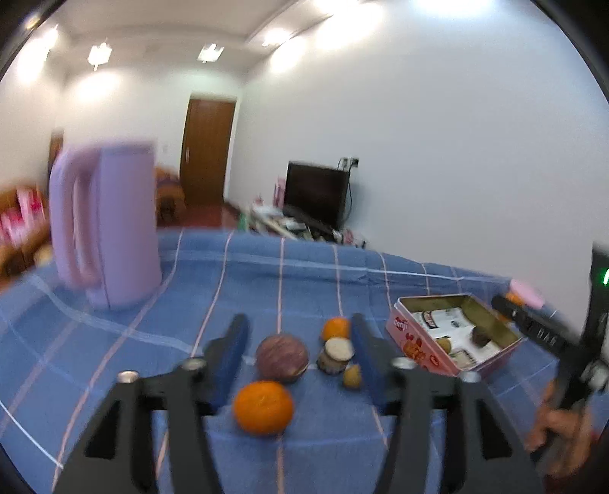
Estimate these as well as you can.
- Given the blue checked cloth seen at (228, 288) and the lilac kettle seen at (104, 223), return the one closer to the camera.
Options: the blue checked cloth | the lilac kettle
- the lilac kettle
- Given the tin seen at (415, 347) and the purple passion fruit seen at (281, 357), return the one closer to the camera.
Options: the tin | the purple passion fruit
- the purple passion fruit
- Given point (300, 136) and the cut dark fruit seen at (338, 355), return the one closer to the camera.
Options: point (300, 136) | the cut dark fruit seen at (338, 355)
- the cut dark fruit seen at (338, 355)
